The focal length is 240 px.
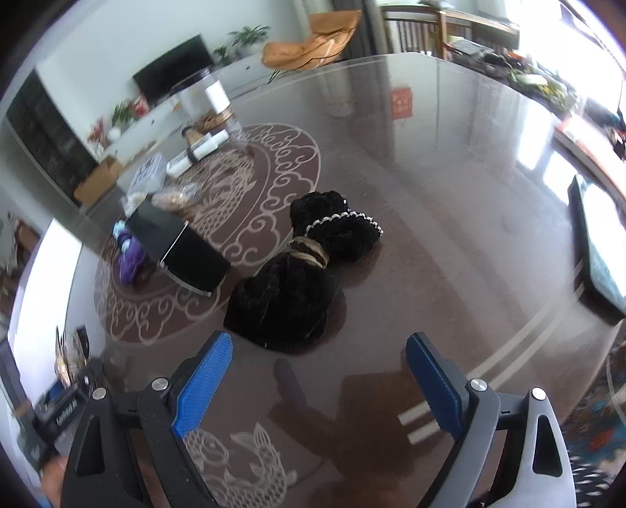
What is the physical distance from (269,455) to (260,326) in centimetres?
8.2

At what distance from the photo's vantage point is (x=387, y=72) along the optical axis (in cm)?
34.7

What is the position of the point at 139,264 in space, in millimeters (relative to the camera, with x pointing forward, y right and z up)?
(206, -189, 5)

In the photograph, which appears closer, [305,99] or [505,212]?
[505,212]

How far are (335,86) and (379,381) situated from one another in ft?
1.466

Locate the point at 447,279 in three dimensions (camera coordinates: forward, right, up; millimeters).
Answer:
(139, 84, -7)

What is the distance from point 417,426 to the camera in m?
0.103

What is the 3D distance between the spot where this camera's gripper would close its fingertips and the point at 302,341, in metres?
0.015

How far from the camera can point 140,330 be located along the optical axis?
179 mm

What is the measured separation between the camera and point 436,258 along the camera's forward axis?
0.485ft

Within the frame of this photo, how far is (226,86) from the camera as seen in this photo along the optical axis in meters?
1.911

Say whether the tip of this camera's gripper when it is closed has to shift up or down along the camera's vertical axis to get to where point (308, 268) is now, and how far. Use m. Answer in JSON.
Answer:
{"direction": "up", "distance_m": 0.037}

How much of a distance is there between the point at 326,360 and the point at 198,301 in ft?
0.372

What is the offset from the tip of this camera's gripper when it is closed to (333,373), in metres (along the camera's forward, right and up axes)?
(0.000, 0.008, -0.024)

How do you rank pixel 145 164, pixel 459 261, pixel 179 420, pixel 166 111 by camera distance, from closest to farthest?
pixel 179 420 < pixel 459 261 < pixel 145 164 < pixel 166 111

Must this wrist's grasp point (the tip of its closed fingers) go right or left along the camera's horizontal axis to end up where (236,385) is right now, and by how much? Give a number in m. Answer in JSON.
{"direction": "left", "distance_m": 0.053}

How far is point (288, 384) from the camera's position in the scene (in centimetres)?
13.2

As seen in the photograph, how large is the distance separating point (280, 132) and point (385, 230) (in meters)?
0.214

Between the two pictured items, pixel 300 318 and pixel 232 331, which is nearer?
pixel 300 318

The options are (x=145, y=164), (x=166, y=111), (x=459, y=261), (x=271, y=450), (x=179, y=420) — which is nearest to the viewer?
(x=179, y=420)

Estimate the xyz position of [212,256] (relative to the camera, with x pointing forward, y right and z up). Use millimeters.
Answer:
(163, -76, 9)

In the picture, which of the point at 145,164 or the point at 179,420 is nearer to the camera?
the point at 179,420

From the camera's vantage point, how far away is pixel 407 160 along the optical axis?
0.201 m

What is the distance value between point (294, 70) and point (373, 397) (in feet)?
6.740

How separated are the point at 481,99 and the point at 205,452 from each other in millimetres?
544

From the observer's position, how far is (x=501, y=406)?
5.3 centimetres

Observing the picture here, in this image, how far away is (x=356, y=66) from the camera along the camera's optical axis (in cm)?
40.0
